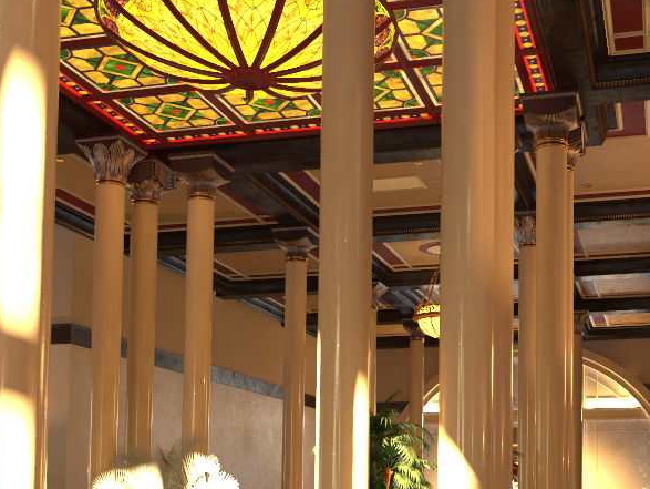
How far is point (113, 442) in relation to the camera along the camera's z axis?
1219 centimetres

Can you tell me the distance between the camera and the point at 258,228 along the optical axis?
1771cm

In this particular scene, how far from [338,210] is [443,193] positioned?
0.69m

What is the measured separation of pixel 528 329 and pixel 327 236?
9.08 metres

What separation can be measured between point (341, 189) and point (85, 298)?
463 inches

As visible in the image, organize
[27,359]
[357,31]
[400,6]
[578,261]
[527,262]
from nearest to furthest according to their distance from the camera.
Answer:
1. [27,359]
2. [357,31]
3. [400,6]
4. [527,262]
5. [578,261]

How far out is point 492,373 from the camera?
6.02 metres

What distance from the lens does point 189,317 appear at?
13057 millimetres

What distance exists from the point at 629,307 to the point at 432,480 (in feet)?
27.5

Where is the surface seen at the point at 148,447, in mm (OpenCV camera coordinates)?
(-2325, 2684, 12952)

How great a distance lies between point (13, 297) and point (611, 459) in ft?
82.7

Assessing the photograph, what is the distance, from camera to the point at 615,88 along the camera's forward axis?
11.0 m

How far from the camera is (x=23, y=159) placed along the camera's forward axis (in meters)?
3.21

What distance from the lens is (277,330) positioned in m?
25.3

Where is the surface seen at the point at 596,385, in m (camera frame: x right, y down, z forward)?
(7.71, 3.87, 26.62)

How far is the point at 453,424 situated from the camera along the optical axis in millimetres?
5877

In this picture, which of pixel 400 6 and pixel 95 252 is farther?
pixel 95 252

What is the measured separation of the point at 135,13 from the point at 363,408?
5299 millimetres

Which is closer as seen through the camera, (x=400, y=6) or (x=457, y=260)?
(x=457, y=260)

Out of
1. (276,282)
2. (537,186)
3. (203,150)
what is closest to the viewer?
(537,186)

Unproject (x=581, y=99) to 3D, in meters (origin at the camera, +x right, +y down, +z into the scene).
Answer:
(2.91, -1.65, 11.31)

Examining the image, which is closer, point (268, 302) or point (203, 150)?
point (203, 150)

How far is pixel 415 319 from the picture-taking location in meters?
18.6
